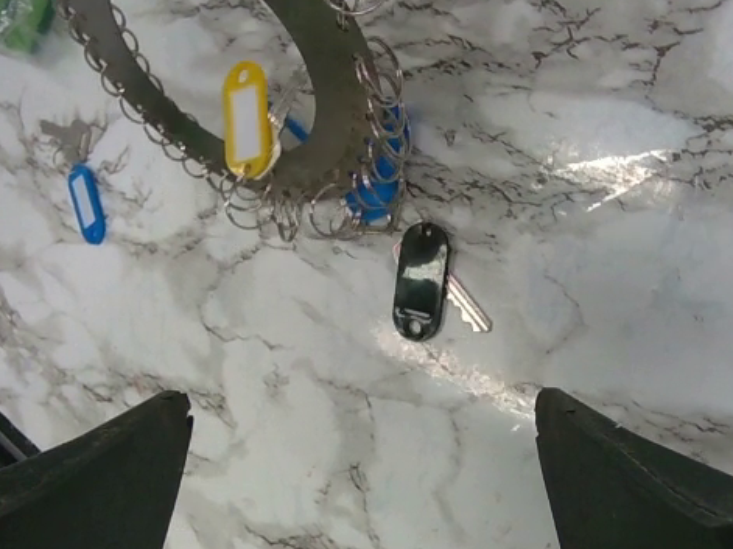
Q: Which side of the silver key seen at (458, 294) would I tap, right or left as seen in the image, to move it farther from the yellow key seen at (246, 89)?
[A] right
[B] left
A: B
Q: In a horizontally flipped copy of this photo, which side would the silver key seen at (458, 294) be on compared with the yellow key seen at (246, 89), left or right?
[A] left
[B] right
A: A
